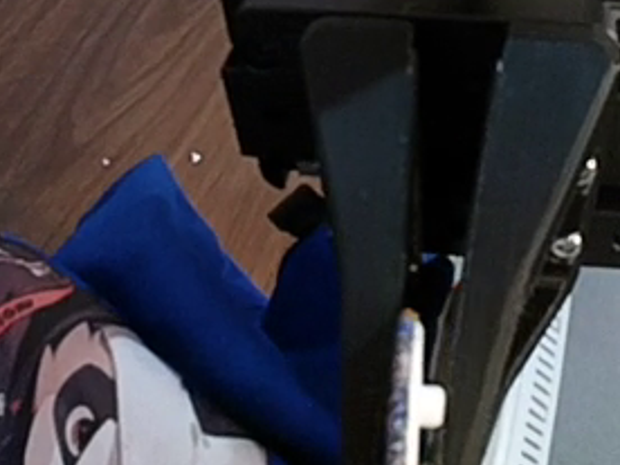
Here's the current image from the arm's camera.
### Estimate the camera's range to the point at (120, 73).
approximately 41.8 cm

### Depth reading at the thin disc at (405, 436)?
approximately 8.7 cm

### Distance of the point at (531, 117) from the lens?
approximately 11.5 cm

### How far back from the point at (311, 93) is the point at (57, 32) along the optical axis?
approximately 27.5 cm

